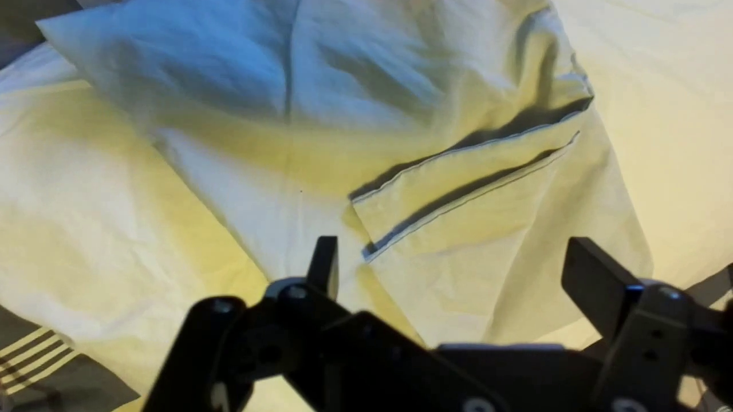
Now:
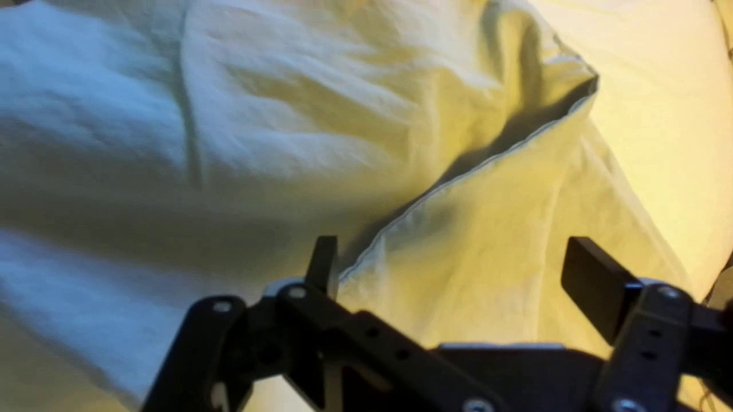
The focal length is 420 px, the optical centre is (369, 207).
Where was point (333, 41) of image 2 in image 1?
[396, 35]
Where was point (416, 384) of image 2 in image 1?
on the gripper
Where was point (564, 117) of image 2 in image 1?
[555, 123]
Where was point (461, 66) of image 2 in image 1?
[488, 69]
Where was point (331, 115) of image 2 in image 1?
[382, 89]
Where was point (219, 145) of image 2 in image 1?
[304, 100]
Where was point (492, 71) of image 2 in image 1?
[512, 76]
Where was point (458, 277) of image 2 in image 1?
[450, 215]
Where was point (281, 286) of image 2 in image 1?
on the gripper
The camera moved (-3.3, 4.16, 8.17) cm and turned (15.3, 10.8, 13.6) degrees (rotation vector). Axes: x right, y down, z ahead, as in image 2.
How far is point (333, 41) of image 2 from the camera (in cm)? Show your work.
Match in image 1: (396, 35)
Lens distortion: small
With the camera's turn undone = (396, 35) rotated by (-15.3, -10.8, -13.6) degrees = (291, 161)
Disparity in y = 161 - 41 = 120 px
Pixels from centre = 161 - 207 = -46 px
Depth = (focal length * move down - pixels from centre * move ahead) / disparity = (420 * 4.16 - (-46) * 8.17) / 120 = (1747.2 - (-375.82)) / 120 = 2123.02 / 120 = 17.7 cm
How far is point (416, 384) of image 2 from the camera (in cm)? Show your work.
Match in image 1: it moves with the camera, so can't triangulate
Estimated depth ~ 7.4 cm
